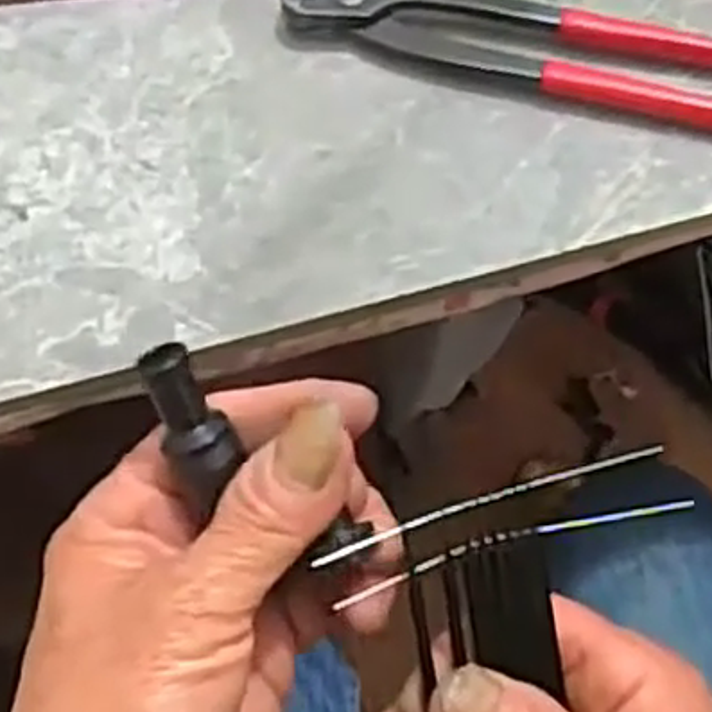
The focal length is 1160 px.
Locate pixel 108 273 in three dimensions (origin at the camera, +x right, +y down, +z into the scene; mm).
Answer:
(-82, -28, 398)

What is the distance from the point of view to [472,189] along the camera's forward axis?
40.2 centimetres

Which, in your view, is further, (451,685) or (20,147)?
(20,147)

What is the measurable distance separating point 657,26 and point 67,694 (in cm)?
30.3

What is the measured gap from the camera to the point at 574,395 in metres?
1.229

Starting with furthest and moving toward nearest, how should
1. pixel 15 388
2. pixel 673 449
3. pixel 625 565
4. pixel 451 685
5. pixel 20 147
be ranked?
1. pixel 673 449
2. pixel 625 565
3. pixel 20 147
4. pixel 15 388
5. pixel 451 685

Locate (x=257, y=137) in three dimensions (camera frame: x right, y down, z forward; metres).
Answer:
(-0.035, -0.079, 0.418)

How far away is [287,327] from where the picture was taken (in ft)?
1.285

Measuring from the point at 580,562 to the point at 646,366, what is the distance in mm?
659

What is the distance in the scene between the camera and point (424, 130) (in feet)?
1.359

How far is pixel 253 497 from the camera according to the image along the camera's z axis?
283 mm

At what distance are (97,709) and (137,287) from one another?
16.7 cm

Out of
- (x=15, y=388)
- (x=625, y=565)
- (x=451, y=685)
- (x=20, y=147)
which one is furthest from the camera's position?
(x=625, y=565)

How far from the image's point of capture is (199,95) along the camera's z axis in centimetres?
42.6

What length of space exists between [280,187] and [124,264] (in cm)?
5.9

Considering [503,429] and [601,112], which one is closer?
[601,112]

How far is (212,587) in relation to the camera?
10.77 inches

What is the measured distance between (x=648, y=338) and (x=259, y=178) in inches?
34.49

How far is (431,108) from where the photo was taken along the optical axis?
418mm

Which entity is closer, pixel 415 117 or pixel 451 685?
pixel 451 685

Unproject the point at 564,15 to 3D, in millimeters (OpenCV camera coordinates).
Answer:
(77, -126, 417)

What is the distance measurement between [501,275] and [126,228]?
130 millimetres

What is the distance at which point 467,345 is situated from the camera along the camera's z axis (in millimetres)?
1046
